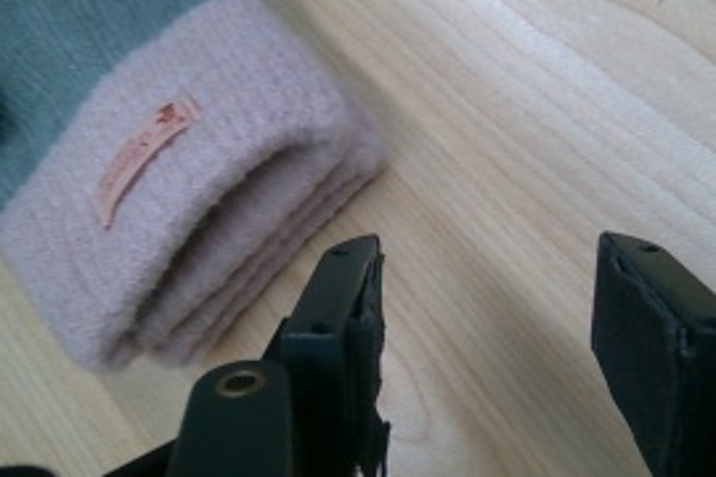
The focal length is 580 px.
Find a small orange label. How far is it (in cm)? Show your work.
Position in the image: (179, 112)
Endpoints: (97, 210), (189, 97)
Span in the image = sqrt((189 - 97)^2 + (210 - 97)^2) = 146 px
Physical span ≈ 3.0 cm
Depth = focal length * physical span / span in the image = 580 * 3.0 / 146 = 11.9 cm
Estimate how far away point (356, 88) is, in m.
0.158
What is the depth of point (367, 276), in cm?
8.8
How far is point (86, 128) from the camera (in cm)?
12.8
